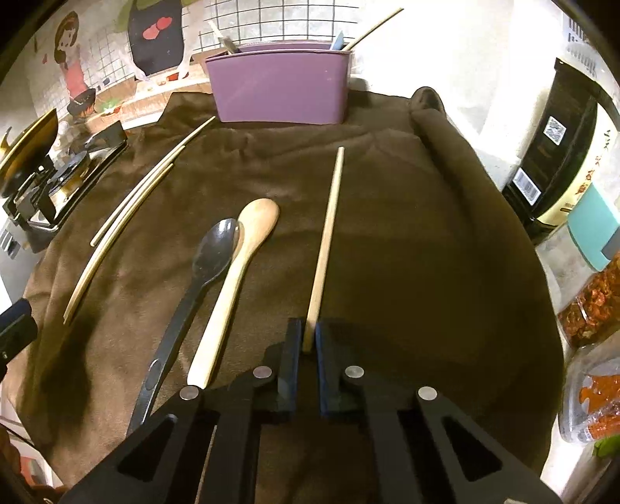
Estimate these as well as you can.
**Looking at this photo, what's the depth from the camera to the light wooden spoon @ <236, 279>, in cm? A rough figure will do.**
14 cm

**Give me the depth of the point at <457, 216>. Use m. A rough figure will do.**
0.17 m

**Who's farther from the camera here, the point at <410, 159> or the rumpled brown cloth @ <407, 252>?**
the point at <410, 159>

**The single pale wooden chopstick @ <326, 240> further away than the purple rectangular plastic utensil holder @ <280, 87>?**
no

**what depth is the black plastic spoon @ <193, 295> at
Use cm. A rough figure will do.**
14 cm

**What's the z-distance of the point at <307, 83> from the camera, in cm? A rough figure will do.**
22 cm

